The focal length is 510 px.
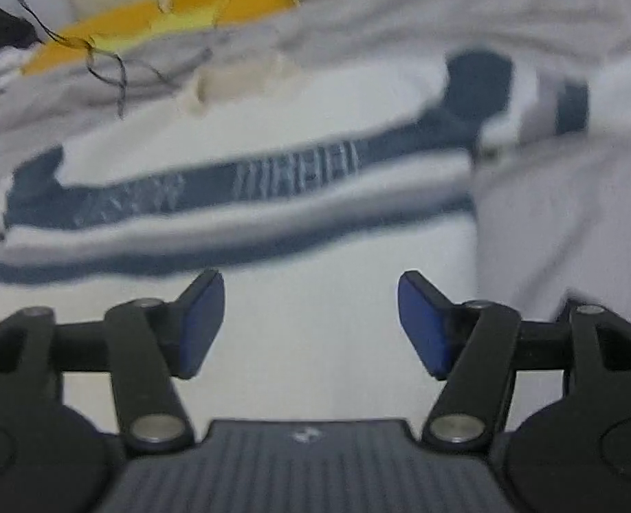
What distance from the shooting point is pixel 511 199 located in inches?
15.79

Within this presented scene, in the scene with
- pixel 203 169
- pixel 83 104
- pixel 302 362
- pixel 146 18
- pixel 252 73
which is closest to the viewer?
pixel 302 362

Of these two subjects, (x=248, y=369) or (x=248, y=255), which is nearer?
(x=248, y=369)

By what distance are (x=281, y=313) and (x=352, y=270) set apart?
60mm

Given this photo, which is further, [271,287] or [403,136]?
[403,136]

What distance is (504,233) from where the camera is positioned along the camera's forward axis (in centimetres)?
37.8

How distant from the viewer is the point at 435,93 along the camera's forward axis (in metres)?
0.525

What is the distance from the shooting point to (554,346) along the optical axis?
0.088 meters

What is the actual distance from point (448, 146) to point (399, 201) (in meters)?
0.084

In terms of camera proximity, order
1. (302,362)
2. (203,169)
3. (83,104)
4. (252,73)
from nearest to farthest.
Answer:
(302,362) < (203,169) < (252,73) < (83,104)

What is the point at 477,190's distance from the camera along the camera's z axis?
41.9 cm

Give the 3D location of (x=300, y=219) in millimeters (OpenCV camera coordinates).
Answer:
(-13, -31, 428)

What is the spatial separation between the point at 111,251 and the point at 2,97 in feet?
2.182

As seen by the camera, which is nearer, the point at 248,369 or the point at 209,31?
the point at 248,369

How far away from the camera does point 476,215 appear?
15.75 inches

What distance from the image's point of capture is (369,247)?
384mm

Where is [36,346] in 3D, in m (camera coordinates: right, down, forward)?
(-0.047, 0.017, 0.078)

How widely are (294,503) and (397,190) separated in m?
0.385

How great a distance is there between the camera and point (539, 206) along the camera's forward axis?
0.385 meters

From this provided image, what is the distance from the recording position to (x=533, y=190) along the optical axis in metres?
0.399

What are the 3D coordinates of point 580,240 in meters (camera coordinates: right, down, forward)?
(0.197, -0.005, 0.346)

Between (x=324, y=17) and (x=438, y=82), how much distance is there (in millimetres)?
316

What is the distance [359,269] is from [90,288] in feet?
0.782
